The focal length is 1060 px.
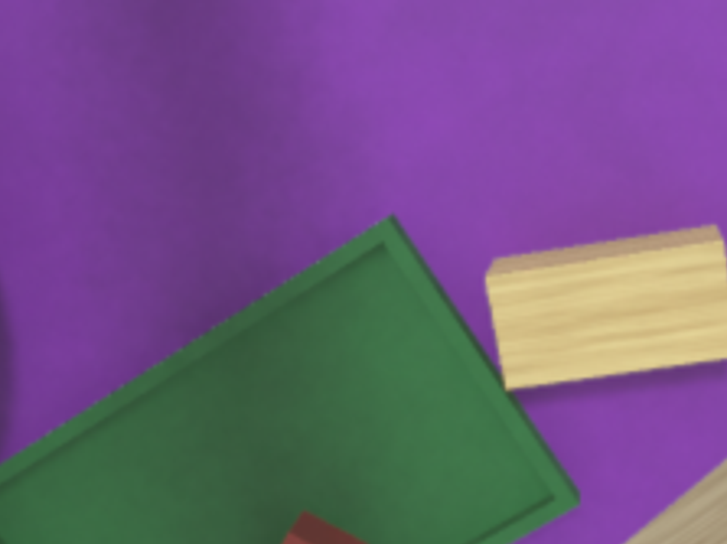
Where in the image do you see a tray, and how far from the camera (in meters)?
(233, 467), 0.421 meters

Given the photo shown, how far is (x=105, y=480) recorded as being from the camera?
1.424 ft

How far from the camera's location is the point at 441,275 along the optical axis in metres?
0.39

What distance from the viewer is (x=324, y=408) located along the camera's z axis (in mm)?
407

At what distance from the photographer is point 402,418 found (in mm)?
400

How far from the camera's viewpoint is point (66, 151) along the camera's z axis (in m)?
0.41
